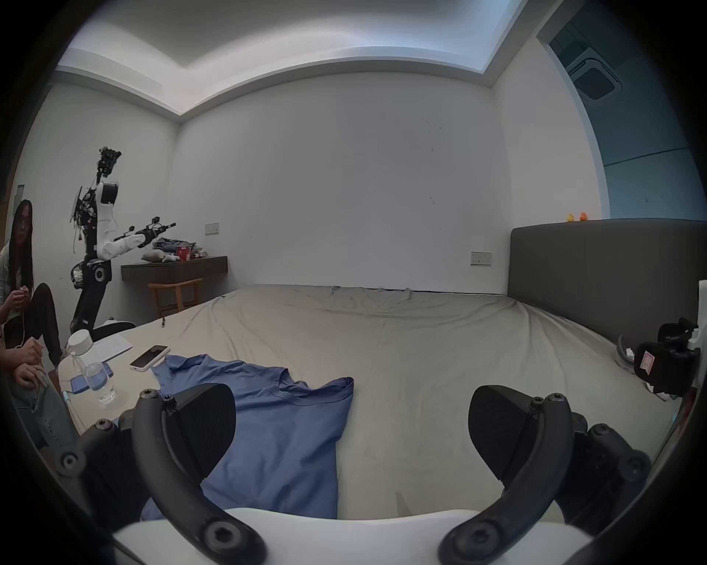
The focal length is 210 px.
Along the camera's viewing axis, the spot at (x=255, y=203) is 1451 millimeters out.
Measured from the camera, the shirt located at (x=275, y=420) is 298 millimeters away.
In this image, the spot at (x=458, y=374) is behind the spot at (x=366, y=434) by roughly 155 millimeters.
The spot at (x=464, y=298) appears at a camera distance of 1186 millimeters.
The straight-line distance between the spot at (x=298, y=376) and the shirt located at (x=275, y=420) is 150 millimeters.
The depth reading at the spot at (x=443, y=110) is 1159 millimeters.
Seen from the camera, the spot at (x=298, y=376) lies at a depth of 446 millimeters.
